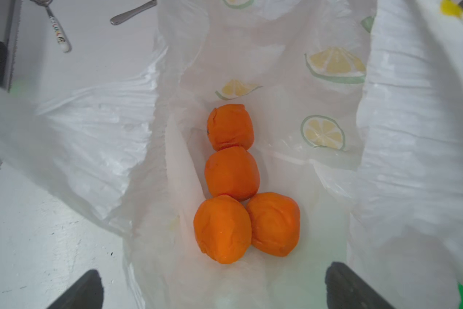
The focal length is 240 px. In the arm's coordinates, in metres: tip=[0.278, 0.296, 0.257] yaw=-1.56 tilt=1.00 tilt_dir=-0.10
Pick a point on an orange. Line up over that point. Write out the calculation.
Orange: at (221, 221)
Spot straight below the gripper: (166, 288)
Offset right in the image ≈ 0.054 m
Offset up in the image ≈ 0.060 m
Image right, in the arm's axes = (cos(yaw), sin(yaw)) = (cos(-1.56), sin(-1.56)) = (0.011, -1.000)
Image up, in the arm's axes = (-sin(yaw), cos(yaw)) = (1.000, 0.011)
Move = offset right × image right + offset up × image up = 0.054 × (0.011, -1.000) + 0.060 × (1.000, 0.011) = (0.061, -0.053) m
Goal = tip + move = (0.278, 0.296) + (0.061, -0.053) = (0.339, 0.243) m
Distance to move = √(0.061² + (-0.053)²) = 0.081 m
Lined up before moving (within 0.02 m)? 0.081 ≥ 0.02, so no
